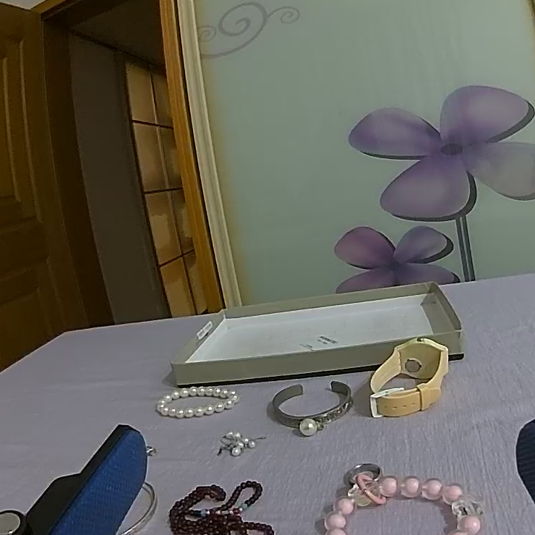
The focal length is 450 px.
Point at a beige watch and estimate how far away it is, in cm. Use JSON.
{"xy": [424, 358], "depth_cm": 37.6}
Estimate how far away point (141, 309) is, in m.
2.524
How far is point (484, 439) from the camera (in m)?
0.282
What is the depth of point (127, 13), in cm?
181.6
